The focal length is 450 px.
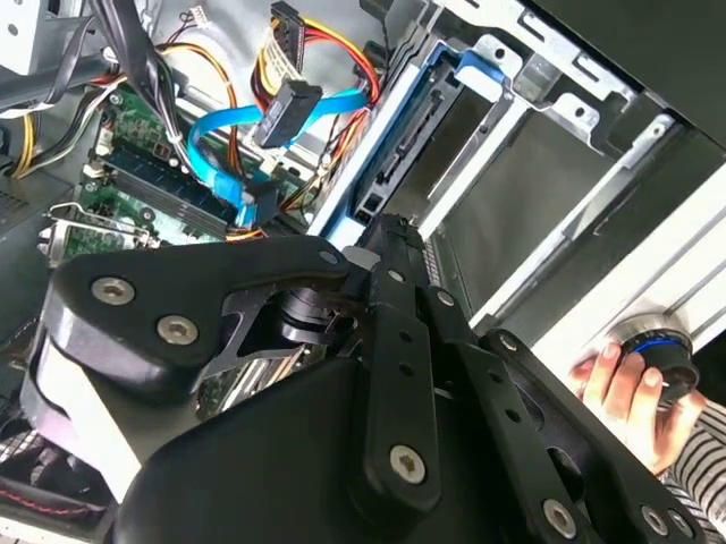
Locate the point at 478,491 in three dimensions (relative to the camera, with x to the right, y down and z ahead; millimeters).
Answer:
(19, 36, 72)

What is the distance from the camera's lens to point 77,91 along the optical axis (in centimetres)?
30.3

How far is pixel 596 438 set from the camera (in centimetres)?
9.5

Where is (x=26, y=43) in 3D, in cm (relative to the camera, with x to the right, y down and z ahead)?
(-11.2, -7.6, 15.0)

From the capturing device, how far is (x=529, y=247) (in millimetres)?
228

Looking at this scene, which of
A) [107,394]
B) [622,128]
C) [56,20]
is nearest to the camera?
[107,394]

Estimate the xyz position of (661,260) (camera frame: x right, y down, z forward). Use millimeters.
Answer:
(250, -8, 370)

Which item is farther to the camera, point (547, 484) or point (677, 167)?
point (677, 167)

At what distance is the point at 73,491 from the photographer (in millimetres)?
306

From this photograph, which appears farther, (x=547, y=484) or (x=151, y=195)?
(x=151, y=195)

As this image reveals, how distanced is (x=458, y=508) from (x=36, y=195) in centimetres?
36.1

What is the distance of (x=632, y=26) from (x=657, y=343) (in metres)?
0.334

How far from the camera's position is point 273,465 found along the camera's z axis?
0.061 m

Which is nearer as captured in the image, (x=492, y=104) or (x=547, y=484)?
(x=547, y=484)

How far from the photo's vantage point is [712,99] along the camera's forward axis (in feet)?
0.458

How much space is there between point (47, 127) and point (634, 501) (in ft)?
1.272

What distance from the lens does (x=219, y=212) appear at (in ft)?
1.036

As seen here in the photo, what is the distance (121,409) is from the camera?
6.4 centimetres

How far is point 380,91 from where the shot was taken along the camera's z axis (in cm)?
22.2

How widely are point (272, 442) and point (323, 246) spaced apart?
61 millimetres

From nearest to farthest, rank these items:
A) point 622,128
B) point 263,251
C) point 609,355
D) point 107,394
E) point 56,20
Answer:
point 107,394 → point 263,251 → point 622,128 → point 56,20 → point 609,355

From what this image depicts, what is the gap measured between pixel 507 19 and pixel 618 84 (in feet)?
0.139

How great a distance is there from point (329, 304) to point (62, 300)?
0.057m
